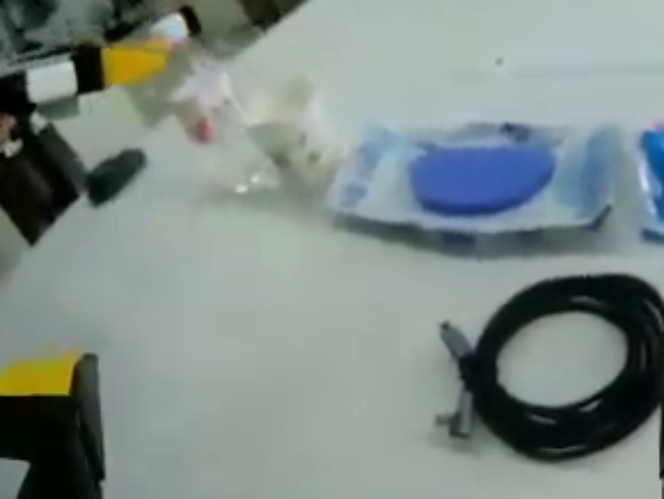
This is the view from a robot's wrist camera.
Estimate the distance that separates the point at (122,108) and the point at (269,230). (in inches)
Straight-line distance, the point at (122,108) to the point at (269,230): 73.8 in.
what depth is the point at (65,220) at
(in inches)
The point at (65,220) lies at roughly 22.9 in from the camera.
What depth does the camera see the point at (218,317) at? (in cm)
The point at (218,317) has a depth from the camera of 34.8 cm.
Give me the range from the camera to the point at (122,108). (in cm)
The point at (122,108) lies at roughly 195.1 cm from the camera.
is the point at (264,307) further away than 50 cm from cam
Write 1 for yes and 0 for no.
0
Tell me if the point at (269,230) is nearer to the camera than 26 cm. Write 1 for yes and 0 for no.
0
